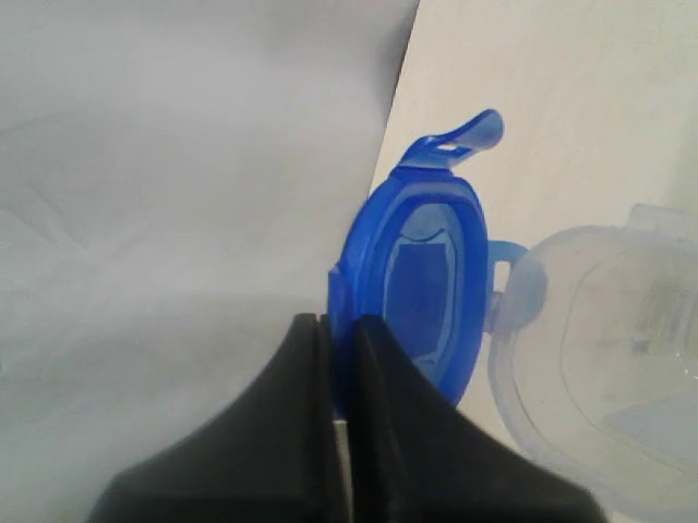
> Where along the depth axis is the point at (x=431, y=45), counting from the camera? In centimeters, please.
44.8 cm.
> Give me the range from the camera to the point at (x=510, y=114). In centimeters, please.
38.4 cm.
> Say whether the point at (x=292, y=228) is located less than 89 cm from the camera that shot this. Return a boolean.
True
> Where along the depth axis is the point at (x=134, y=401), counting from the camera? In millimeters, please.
418 mm.
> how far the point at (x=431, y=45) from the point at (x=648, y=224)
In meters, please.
0.231 m.
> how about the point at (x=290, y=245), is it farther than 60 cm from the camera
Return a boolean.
False
